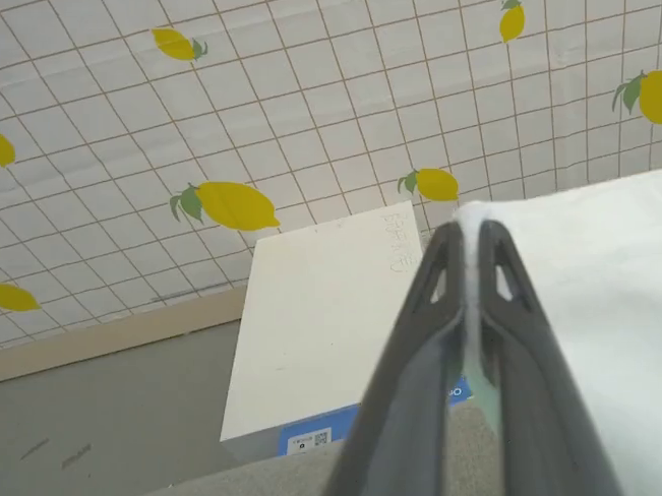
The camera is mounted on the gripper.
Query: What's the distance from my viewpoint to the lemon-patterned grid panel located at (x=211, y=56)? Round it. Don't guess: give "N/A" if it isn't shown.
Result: 0.56 m
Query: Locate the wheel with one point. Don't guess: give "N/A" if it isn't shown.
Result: N/A
